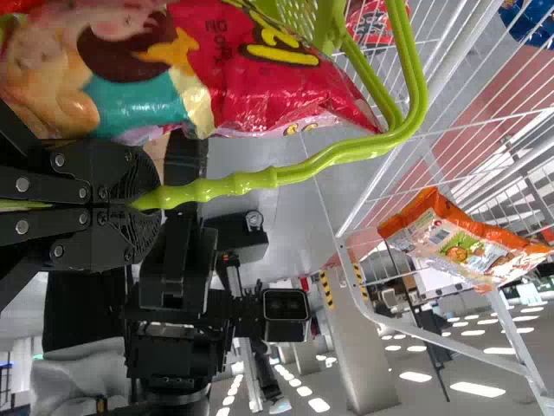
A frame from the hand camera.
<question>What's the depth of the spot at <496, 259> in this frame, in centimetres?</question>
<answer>Depth: 53.5 centimetres.</answer>
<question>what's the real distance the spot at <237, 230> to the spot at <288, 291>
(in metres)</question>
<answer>I'd say 2.355 metres.</answer>
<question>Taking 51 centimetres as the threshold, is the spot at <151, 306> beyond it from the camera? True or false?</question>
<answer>False</answer>
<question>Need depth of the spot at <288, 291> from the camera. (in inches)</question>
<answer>Somewhere near 13.6 inches.</answer>
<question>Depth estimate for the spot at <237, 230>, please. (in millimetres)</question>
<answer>Its depth is about 2675 millimetres.</answer>
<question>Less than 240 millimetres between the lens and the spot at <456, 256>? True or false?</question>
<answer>False</answer>
